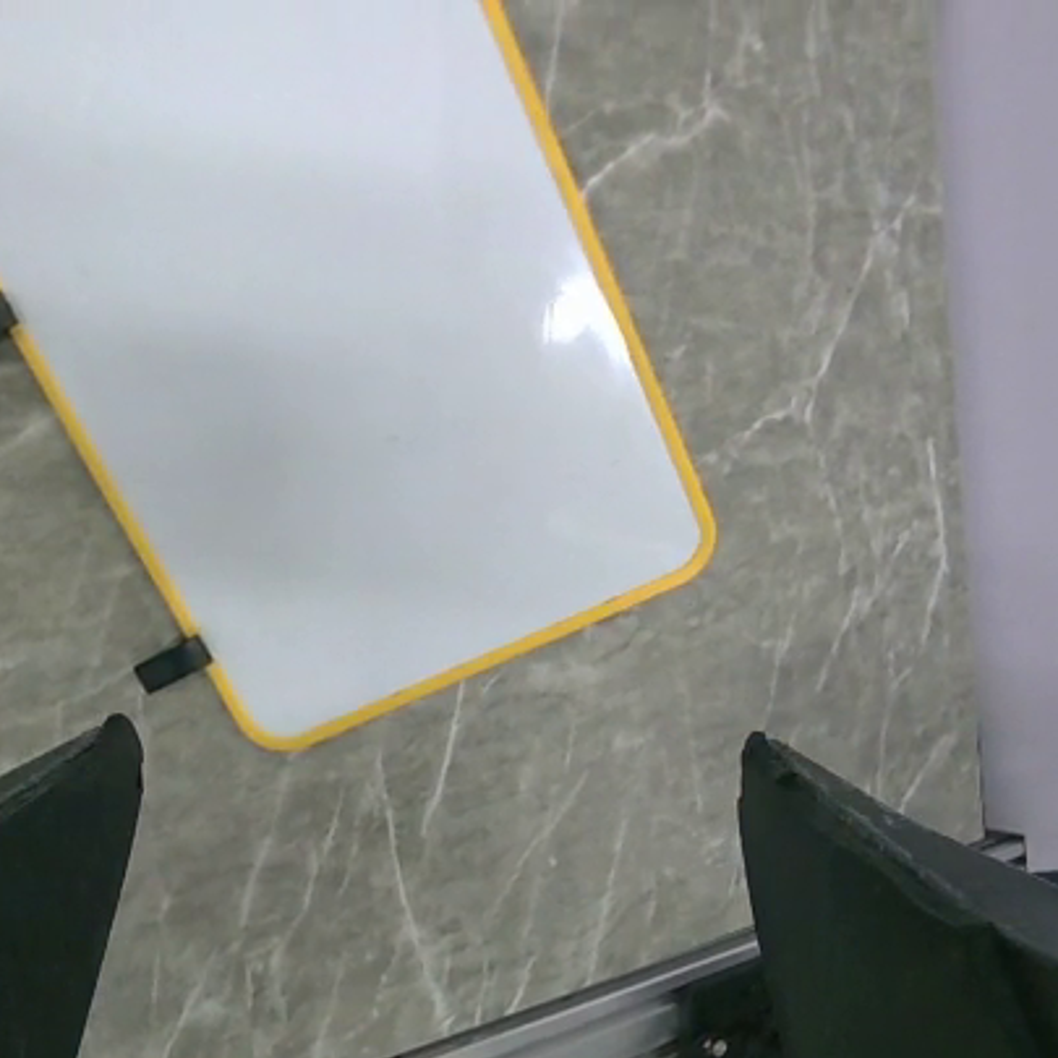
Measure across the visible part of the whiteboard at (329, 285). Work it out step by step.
Physical span ≈ 21.0 cm
Opposite edges: (56, 404), (572, 181)
Span in pixels = √((572 − 56)² + (404 − 181)²) = 562 px
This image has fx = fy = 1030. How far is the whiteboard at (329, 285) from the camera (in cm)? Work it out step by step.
Distance = focal length × physical span / span in pixels = 1030 × 21.0 / 562 = 38.5 cm
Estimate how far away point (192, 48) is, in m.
0.35
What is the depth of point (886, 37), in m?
0.73
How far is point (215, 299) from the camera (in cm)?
37.8
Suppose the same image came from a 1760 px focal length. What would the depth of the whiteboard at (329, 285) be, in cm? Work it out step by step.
Distance = focal length × physical span / span in pixels = 1760 × 21.0 / 562 = 65.8 cm
